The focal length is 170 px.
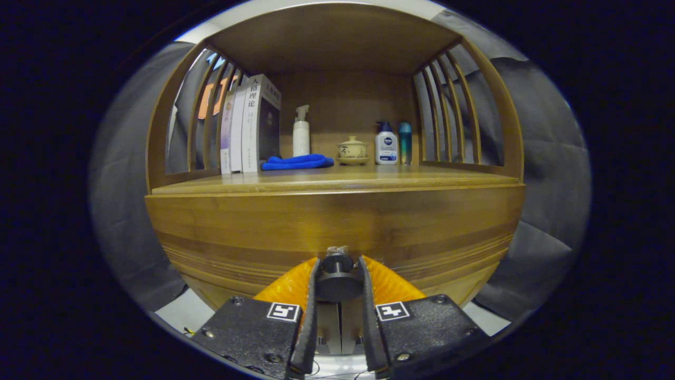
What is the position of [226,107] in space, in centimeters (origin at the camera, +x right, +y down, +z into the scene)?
(-26.6, -22.4, 27.0)

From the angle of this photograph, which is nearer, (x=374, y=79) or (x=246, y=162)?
(x=246, y=162)

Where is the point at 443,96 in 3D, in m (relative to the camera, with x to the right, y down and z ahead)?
(0.241, -0.264, 0.283)

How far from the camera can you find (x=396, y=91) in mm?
421

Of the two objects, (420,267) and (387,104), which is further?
(387,104)

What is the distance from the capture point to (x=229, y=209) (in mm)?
116

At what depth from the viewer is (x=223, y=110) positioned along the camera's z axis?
27.1 centimetres

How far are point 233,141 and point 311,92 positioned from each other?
0.286 metres

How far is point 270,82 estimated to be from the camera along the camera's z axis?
30.6 cm

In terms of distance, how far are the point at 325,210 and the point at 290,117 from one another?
0.428 m

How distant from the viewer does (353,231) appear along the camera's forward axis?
4.89 inches

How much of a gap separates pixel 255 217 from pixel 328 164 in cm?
27.2

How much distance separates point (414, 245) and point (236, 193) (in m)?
0.155

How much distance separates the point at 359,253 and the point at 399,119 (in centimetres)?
46.8

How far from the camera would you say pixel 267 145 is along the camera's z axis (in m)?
0.356

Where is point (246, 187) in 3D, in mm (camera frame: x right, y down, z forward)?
(-78, -5, 122)

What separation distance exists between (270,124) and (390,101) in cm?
35.5

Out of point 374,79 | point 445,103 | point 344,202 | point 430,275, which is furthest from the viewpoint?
point 374,79

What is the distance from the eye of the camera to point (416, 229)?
4.98 inches

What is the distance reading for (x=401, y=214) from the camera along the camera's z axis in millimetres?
123

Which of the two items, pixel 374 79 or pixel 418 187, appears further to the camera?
pixel 374 79

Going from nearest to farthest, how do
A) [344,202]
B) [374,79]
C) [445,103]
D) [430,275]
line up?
[344,202] → [430,275] → [445,103] → [374,79]

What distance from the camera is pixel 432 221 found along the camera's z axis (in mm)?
126
